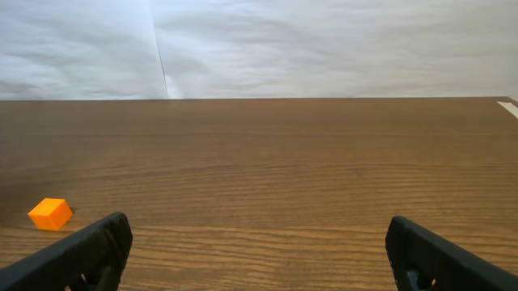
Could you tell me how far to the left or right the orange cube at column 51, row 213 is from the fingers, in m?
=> 0.244 left
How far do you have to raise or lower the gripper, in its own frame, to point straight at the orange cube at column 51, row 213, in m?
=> 0.138 down
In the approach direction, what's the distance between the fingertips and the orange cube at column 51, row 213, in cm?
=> 15.6
